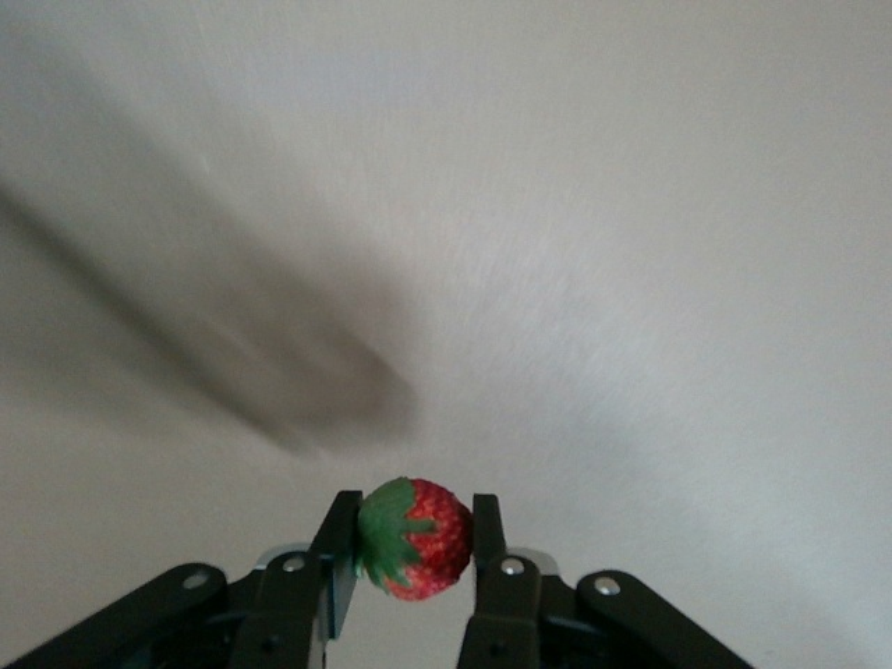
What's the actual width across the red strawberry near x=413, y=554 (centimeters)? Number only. 2.8
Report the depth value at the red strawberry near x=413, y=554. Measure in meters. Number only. 0.131
